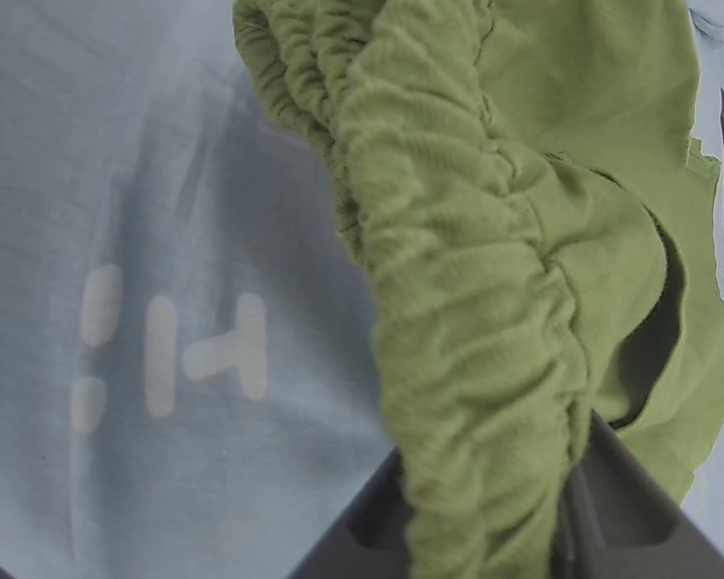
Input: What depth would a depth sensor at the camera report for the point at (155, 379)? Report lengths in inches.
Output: 4.0 in.
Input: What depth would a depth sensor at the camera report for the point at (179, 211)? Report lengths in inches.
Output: 4.1 in.
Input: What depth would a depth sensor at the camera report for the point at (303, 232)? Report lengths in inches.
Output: 4.8 in.
